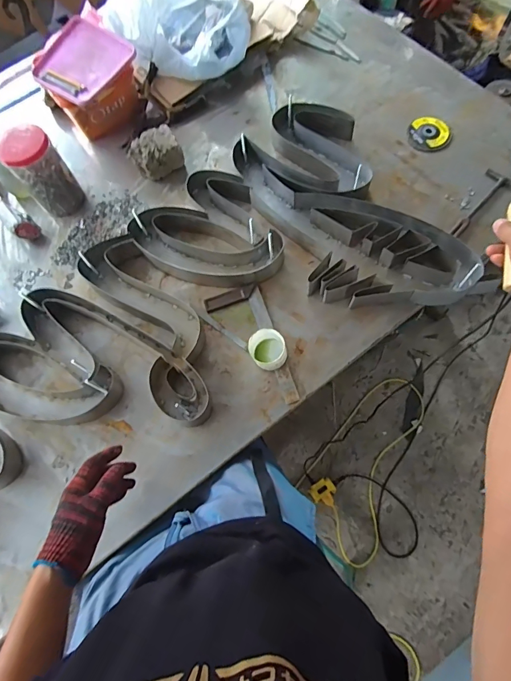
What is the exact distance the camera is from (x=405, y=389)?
1484mm

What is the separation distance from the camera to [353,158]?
88.9 cm

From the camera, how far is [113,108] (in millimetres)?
970

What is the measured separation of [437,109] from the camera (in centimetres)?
93.5

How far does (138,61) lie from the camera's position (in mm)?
1021

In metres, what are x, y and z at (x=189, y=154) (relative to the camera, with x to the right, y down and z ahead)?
(-0.159, -0.448, 0.970)

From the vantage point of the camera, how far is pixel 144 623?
364 millimetres

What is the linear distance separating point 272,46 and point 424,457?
52.70 inches

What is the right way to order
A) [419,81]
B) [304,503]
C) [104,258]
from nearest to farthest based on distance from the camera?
1. [304,503]
2. [104,258]
3. [419,81]

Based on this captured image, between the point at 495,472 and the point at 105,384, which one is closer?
the point at 495,472

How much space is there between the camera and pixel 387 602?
1.26 meters

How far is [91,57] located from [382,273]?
797 millimetres

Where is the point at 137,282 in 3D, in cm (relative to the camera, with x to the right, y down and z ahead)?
(-24.7, -12.1, 84.1)

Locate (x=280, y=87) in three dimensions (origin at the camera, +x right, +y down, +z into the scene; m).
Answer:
(0.063, -0.643, 1.021)

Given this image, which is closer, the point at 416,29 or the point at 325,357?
the point at 325,357

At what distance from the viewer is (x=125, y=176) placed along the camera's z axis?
94.2 cm

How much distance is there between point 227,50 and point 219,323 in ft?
2.21

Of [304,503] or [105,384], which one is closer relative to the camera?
[304,503]

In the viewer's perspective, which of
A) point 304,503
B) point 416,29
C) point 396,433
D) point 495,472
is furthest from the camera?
point 416,29

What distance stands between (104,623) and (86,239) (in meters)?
0.74

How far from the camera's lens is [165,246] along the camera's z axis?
887mm

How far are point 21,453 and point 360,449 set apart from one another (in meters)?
1.06

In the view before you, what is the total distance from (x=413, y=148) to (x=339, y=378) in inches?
33.71
